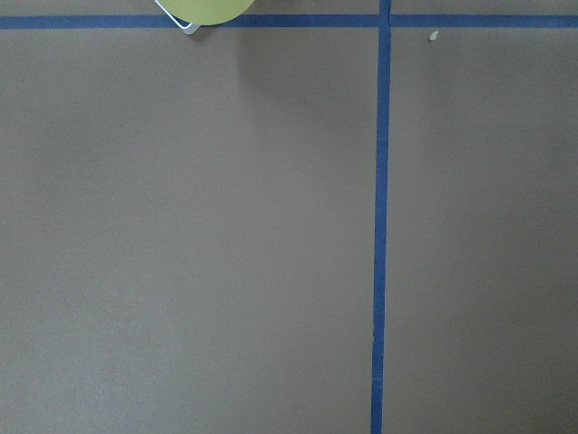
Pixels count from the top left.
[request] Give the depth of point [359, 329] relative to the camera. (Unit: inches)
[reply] 14.4 inches
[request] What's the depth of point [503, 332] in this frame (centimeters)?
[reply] 36.8 centimeters
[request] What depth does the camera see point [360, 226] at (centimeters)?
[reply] 35.6 centimeters
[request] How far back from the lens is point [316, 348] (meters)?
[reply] 0.369 meters
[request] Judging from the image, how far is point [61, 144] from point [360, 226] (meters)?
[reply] 0.257 meters
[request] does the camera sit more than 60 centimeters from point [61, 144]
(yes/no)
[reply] no
